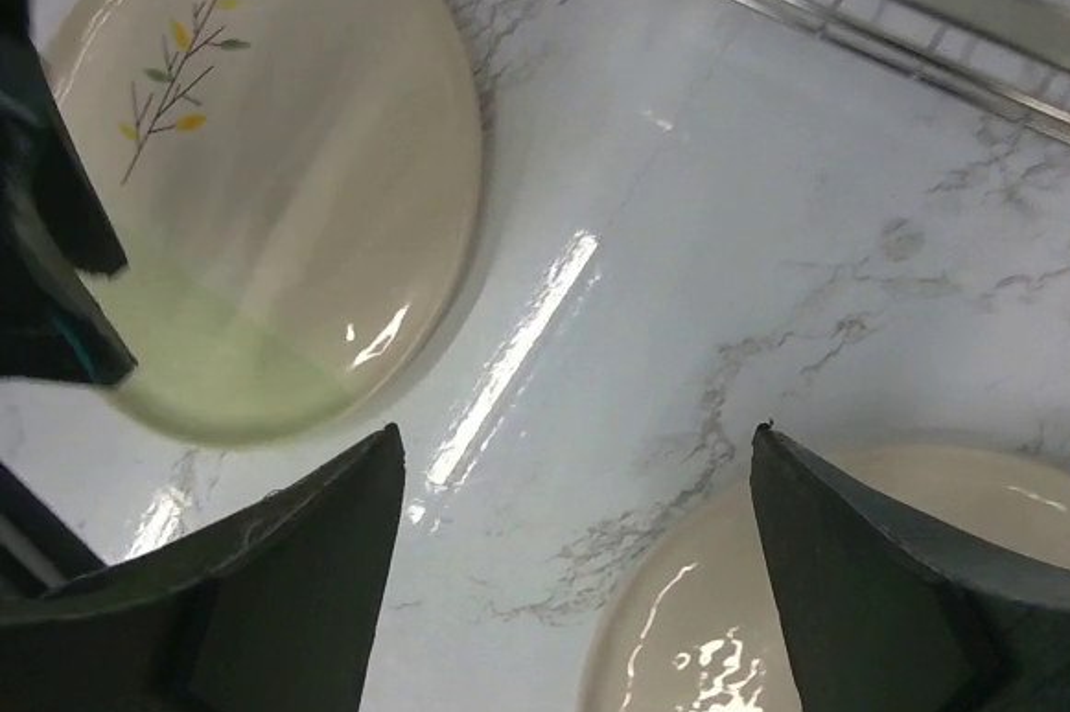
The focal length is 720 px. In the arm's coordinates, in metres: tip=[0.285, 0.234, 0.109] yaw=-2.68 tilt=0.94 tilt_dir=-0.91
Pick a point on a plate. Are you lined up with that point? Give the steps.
Plate: at (264, 87)
Spot straight below the gripper: (653, 422)
Gap right in the picture ≈ -0.152 m
Gap up in the picture ≈ 0.132 m
Picture right, in the arm's axes = (cos(yaw), sin(yaw)) = (cos(-2.68), sin(-2.68)) = (-0.895, -0.445)
Picture up, in the arm's axes = (-sin(yaw), cos(yaw)) = (0.445, -0.895)
Move = gap right × picture right + gap up × picture up = -0.152 × (-0.895, -0.445) + 0.132 × (0.445, -0.895) = (0.195, -0.051) m
Goal = tip + move = (0.285, 0.234) + (0.195, -0.051) = (0.480, 0.183) m
Distance to move = √(0.195² + (-0.051)²) = 0.202 m
Lined up (within 0.02 m)? 0.202 ≥ 0.02, so no
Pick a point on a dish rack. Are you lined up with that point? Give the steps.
Dish rack: at (1034, 10)
Spot straight below the gripper: (653, 422)
Gap right in the picture ≈ 0.117 m
Gap up in the picture ≈ 0.124 m
Picture right, in the arm's axes = (cos(yaw), sin(yaw)) = (cos(-2.68), sin(-2.68)) = (-0.895, -0.445)
Picture up, in the arm's axes = (-sin(yaw), cos(yaw)) = (0.445, -0.895)
Move = gap right × picture right + gap up × picture up = 0.117 × (-0.895, -0.445) + 0.124 × (0.445, -0.895) = (-0.050, -0.163) m
Goal = tip + move = (0.285, 0.234) + (-0.050, -0.163) = (0.235, 0.071) m
Distance to move = √((-0.050)² + (-0.163)²) = 0.170 m
Lined up (within 0.02 m)? 0.170 ≥ 0.02, so no
